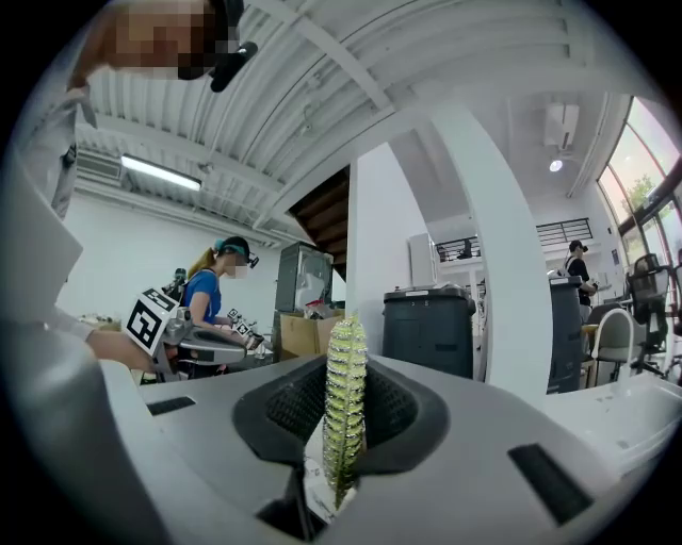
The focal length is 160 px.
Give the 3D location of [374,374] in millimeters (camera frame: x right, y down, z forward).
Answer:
(17, 56, 80)

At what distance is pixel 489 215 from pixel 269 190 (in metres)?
2.435

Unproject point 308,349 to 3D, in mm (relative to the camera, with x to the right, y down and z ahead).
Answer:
(-244, 533, 1043)

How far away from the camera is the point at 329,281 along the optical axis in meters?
2.257

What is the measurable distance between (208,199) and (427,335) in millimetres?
3803

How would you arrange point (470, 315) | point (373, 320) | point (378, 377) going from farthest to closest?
point (373, 320), point (470, 315), point (378, 377)

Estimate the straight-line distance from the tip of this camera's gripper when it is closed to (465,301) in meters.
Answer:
1.011

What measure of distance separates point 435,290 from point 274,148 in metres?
2.239

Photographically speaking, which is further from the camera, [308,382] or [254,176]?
[254,176]

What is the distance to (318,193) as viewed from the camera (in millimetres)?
2234

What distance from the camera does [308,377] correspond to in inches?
3.05

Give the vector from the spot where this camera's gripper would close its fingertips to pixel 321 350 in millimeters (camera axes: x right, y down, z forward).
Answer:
(-137, 448, 866)

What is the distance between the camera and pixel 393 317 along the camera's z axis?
101.8 centimetres

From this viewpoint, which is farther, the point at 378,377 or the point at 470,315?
the point at 470,315

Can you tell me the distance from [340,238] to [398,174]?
65.16 inches

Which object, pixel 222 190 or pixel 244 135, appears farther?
pixel 222 190

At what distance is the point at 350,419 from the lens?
0.071m

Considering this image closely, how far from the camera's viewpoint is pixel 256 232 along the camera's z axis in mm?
3029

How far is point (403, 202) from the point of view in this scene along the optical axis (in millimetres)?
2486

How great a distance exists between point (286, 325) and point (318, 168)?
5.516 ft

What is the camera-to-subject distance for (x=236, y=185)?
211.8 cm

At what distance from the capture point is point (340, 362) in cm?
8.5

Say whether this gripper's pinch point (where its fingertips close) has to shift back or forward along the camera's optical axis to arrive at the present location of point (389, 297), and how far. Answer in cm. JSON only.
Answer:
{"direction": "forward", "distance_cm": 91.1}

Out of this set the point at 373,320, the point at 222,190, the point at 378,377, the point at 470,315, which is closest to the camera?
the point at 378,377

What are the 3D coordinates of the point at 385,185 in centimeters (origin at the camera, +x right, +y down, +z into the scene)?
(56.3, -118.6, 200.1)

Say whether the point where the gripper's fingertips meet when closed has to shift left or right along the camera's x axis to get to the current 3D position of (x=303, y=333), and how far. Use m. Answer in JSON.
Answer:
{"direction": "left", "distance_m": 0.284}

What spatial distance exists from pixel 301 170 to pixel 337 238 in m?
1.273
